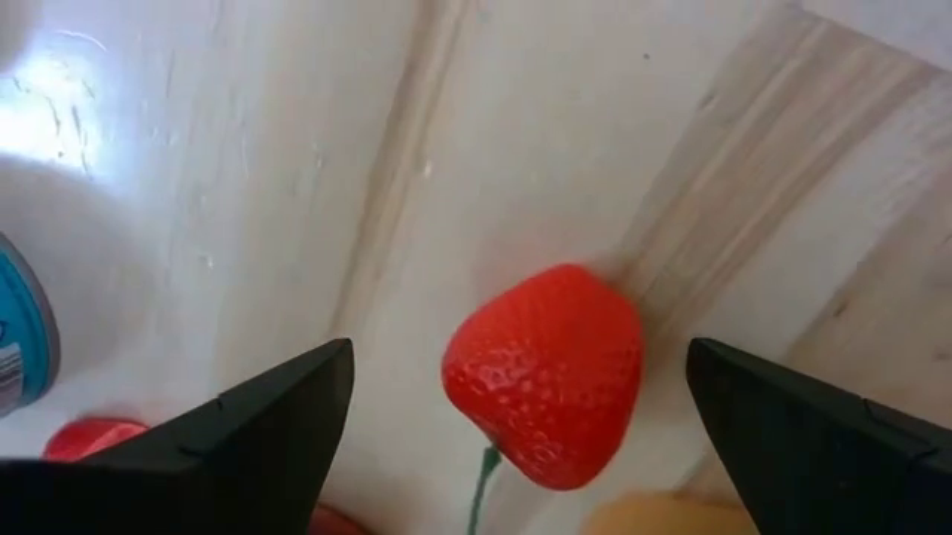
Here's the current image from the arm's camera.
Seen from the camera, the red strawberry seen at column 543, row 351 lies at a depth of 9 cm.
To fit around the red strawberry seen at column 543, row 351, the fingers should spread 4 cm.
